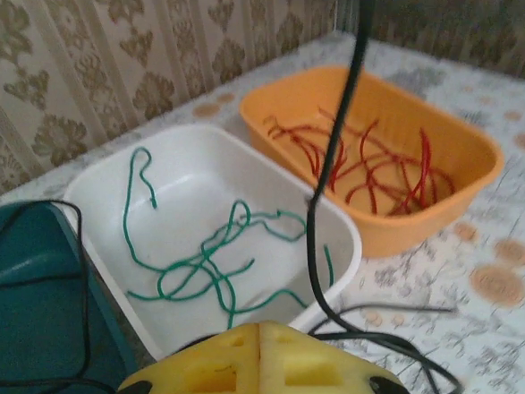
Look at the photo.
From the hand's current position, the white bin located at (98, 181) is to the left.
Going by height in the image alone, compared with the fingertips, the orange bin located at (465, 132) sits higher.
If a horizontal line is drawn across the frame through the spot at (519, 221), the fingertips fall below it.
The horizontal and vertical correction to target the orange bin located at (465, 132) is 192 mm right and 0 mm up.
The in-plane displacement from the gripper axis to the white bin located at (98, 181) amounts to 150 mm left and 45 mm down.
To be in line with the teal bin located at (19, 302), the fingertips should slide 208 mm left.
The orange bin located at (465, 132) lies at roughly 317 mm from the camera.
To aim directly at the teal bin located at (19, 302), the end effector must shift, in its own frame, down.
